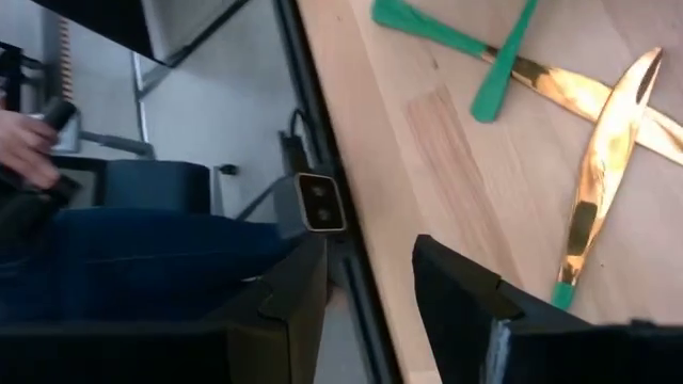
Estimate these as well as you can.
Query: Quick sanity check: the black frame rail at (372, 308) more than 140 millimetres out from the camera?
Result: Yes.
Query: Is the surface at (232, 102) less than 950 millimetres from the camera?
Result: No.
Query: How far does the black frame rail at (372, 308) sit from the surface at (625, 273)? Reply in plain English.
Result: Going straight from the surface at (625, 273) to the black frame rail at (372, 308) covers 153 millimetres.
